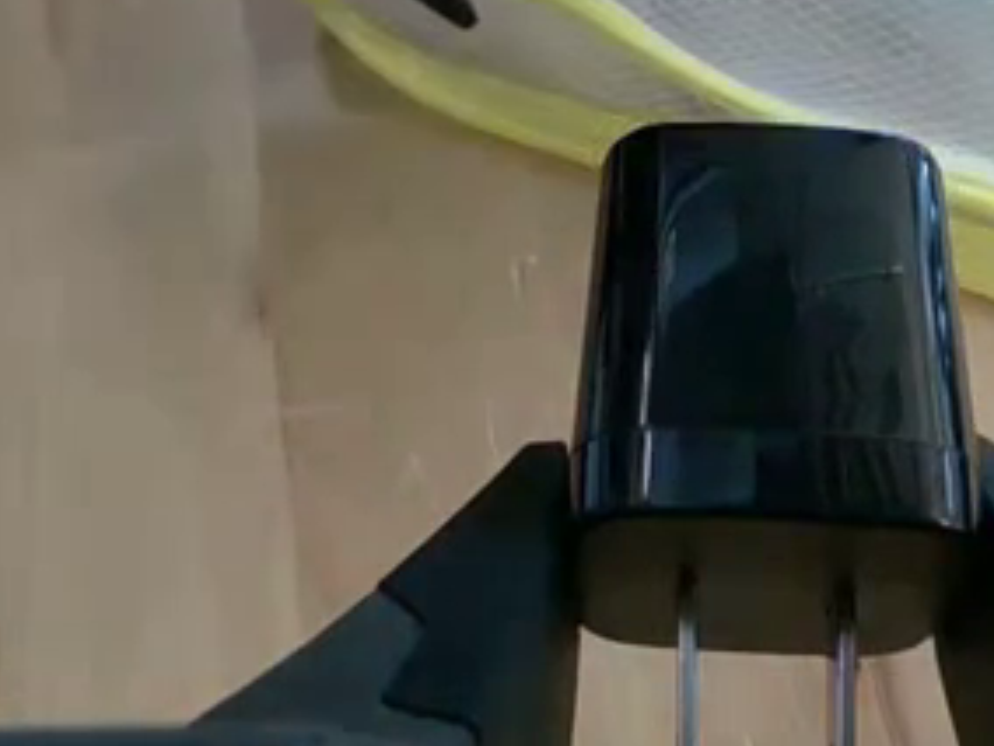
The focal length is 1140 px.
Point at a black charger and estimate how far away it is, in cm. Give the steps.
Location: (771, 425)
Edges: (574, 464), (973, 478)
Size in the image = sqrt((973 - 574)^2 + (478 - 464)^2) = 399 px
Actual size ≈ 2.9 cm
Distance = focal length * actual size / size in the image = 1140 * 2.9 / 399 = 8.3 cm
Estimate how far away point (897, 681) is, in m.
0.183
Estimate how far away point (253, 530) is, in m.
0.194
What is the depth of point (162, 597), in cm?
18.8
